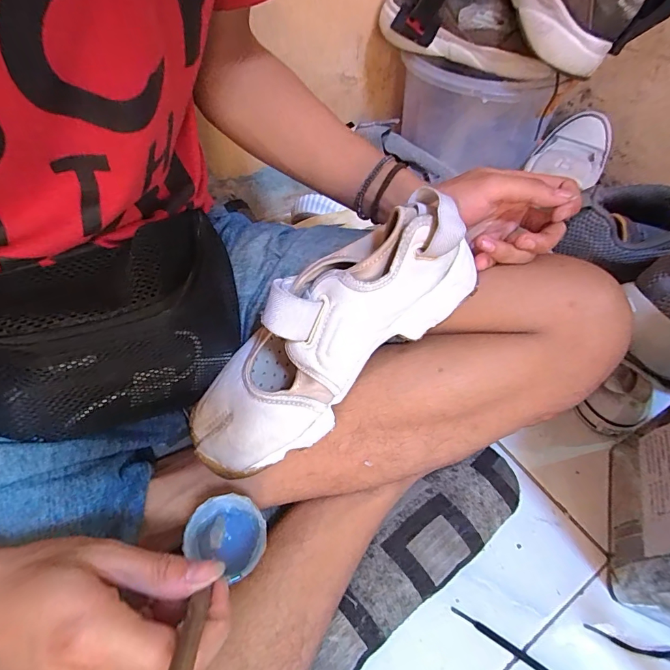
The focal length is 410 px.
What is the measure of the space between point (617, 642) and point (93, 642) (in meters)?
0.403

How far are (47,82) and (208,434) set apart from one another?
22.9cm

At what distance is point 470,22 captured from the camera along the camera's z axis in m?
0.510

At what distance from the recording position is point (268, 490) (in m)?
0.321

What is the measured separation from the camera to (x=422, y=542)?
0.354 meters

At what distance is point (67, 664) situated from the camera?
17.5 cm

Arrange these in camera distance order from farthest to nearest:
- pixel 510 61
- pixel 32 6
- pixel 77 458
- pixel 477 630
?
1. pixel 510 61
2. pixel 477 630
3. pixel 77 458
4. pixel 32 6

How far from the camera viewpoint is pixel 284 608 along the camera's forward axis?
27.9 cm

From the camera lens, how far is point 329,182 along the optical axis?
1.230 feet

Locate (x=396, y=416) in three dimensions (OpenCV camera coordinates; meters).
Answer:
(0.047, 0.063, 0.315)

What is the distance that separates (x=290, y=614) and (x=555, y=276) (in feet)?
1.034

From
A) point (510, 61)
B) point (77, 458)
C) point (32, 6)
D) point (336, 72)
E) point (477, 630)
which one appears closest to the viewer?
point (32, 6)

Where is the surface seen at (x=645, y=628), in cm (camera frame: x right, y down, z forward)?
(26.6, 25.2, 35.1)

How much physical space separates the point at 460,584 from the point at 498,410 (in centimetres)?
17.1

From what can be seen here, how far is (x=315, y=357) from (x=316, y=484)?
0.113 meters

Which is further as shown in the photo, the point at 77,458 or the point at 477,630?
the point at 477,630

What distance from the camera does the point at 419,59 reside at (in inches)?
21.42

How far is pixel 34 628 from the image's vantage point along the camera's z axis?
17.9 cm

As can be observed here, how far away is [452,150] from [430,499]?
52.6 centimetres

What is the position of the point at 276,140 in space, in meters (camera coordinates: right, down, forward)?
(-0.054, -0.179, 0.376)

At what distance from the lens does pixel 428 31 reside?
0.520m

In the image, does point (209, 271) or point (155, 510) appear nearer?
point (155, 510)

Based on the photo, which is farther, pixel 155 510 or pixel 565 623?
pixel 565 623
